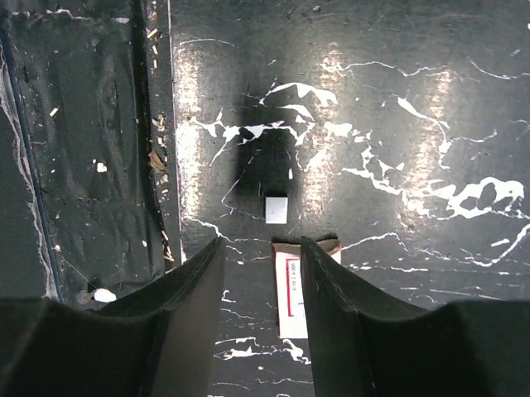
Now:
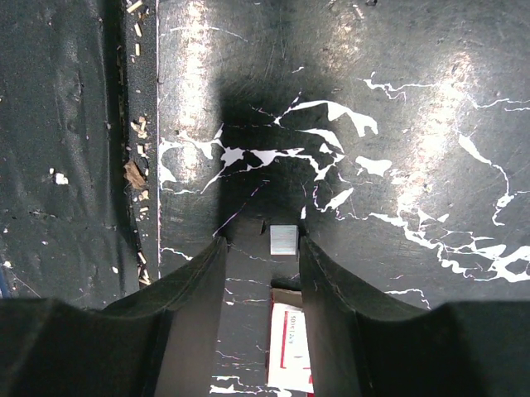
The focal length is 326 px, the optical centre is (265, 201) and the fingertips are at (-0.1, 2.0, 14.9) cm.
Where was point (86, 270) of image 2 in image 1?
[121, 246]
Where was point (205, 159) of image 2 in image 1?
[211, 137]
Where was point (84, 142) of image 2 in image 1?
[119, 135]
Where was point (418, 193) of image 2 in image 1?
[377, 148]
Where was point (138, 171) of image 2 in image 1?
[159, 158]
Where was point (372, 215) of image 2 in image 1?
[344, 170]
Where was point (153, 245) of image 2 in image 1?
[173, 222]
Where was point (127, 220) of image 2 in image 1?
[152, 201]
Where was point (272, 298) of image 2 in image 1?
[274, 252]
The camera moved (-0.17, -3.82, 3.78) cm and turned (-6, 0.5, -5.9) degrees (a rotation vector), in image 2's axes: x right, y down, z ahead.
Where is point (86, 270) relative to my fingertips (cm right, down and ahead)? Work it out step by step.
In image 1: (121, 246)
Lens distortion: small
Corrected for the turn = (121, 246) rotated by (6, -0.5, 5.9) degrees = (116, 197)
Disparity in y = 197 - 270 = -73 px
Pixels from centre = 197 - 201 = -4 px
Depth = (focal length × move down - pixels from centre × move ahead) / disparity = (326 × (-3.82) - (-4) × 3.78) / (-73) = (-1245.32 - (-15.12)) / (-73) = -1230.2 / (-73) = 16.9 cm
Right of the camera = (x - centre x) × depth / focal length = (86 - 265) × 16.9 / 326 = -9.3 cm
Down from the camera = (y - centre y) × depth / focal length = (270 - 201) × 16.9 / 326 = 3.6 cm
From the fingertips = (right, down, depth) - fingertips = (-9.3, 3.6, 16.9) - (-0.1, 2.0, 14.9) = (-9.2, 1.6, 2.0) cm
Would closing now pinch that exact spot? no
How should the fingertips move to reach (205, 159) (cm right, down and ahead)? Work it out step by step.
In image 1: (211, 137)
Lens distortion: small
Corrected for the turn = (211, 137) rotated by (6, -0.5, 5.9) degrees = (215, 95)
Disparity in y = 95 - 159 = -64 px
Pixels from centre = 95 - 201 = -106 px
Depth = (focal length × move down - pixels from centre × move ahead) / disparity = (326 × (-3.82) - (-106) × 3.78) / (-64) = (-1245.32 - (-400.68)) / (-64) = -844.64 / (-64) = 13.2 cm
Right of the camera = (x - centre x) × depth / focal length = (205 - 265) × 13.2 / 326 = -2.4 cm
Down from the camera = (y - centre y) × depth / focal length = (159 - 201) × 13.2 / 326 = -1.7 cm
From the fingertips = (right, down, depth) - fingertips = (-2.4, -1.7, 13.2) - (-0.1, 2.0, 14.9) = (-2.3, -3.7, -1.7) cm
Would closing now pinch that exact spot? no
